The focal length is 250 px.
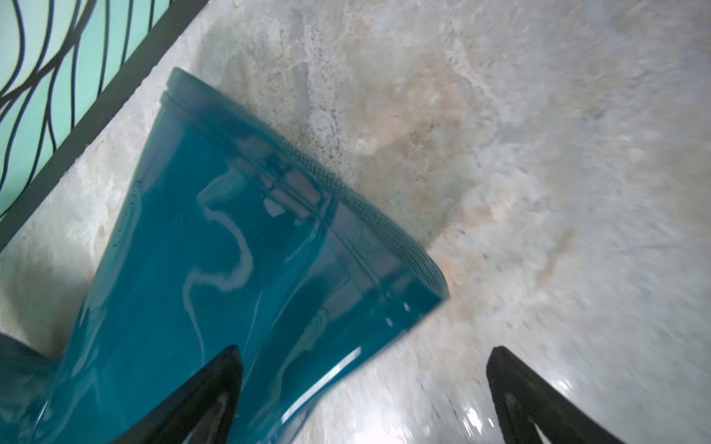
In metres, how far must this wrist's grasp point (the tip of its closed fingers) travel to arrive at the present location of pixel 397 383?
0.06

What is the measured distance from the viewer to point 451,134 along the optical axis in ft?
0.40

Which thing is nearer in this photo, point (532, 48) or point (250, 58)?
point (532, 48)

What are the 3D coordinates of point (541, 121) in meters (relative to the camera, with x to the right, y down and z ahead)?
(0.081, -0.041, 0.113)

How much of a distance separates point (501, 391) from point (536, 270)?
0.06m

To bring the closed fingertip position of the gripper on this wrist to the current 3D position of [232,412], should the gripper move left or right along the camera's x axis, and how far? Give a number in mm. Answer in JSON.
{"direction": "left", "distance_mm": 49}

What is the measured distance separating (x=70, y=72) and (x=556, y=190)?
0.32 meters

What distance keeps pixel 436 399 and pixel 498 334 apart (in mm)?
49

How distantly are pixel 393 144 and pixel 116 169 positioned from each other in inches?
8.03

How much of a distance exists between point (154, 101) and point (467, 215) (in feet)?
0.69

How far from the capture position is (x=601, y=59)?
0.347 feet

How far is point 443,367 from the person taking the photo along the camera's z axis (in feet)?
0.44

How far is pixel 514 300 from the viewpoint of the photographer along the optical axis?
123 millimetres

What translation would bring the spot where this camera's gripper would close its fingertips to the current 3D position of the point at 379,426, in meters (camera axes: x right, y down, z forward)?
(0.010, 0.063, 0.051)

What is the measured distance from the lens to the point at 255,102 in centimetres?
14.6

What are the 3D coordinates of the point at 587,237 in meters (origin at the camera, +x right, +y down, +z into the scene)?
(0.102, 0.008, 0.112)

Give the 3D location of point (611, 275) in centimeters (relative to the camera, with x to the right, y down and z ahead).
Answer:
(11.2, 2.4, 11.1)

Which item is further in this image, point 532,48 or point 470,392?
point 470,392

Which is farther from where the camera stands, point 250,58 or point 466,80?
point 250,58

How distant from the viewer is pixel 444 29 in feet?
0.39

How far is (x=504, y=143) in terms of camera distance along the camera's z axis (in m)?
0.12

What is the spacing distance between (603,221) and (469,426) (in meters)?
0.12

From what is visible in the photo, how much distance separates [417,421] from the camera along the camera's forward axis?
0.14 meters

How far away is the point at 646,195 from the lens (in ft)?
0.35

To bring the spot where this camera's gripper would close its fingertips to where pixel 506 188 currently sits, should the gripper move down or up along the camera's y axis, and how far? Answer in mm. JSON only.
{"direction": "up", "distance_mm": 64}
